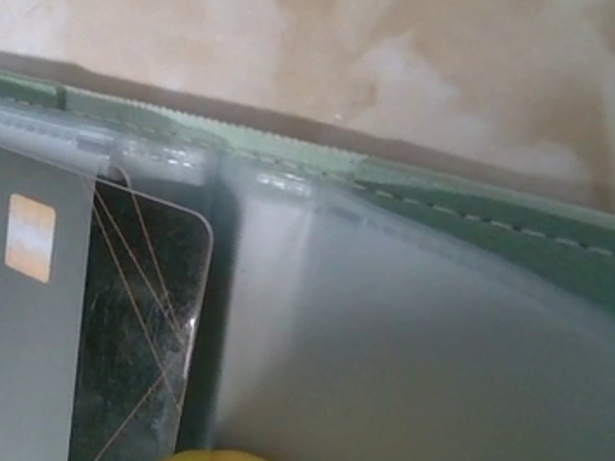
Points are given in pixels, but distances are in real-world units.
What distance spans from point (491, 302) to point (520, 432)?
14 millimetres

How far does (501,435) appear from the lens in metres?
0.07

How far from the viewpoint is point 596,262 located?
7.0 centimetres

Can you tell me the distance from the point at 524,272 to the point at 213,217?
0.117 feet

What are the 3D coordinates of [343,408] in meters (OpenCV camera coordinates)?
(0.004, 0.021, 0.081)

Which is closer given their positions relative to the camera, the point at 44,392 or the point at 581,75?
the point at 581,75

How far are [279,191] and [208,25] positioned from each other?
2.3 cm

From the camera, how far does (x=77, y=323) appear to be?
93mm

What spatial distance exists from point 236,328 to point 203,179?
0.062 feet

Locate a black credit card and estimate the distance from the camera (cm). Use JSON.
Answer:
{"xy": [4, 309], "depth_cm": 9.8}

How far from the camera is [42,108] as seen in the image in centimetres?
9.4

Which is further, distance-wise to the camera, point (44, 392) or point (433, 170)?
point (44, 392)

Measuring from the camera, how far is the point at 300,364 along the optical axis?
3.26 inches

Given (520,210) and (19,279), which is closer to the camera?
(520,210)

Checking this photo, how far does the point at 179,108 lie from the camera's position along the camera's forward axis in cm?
8.8

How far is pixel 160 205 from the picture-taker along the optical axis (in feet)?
0.28

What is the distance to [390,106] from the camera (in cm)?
7.7

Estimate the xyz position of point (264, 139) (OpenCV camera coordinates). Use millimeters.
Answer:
(-5, -11, 82)
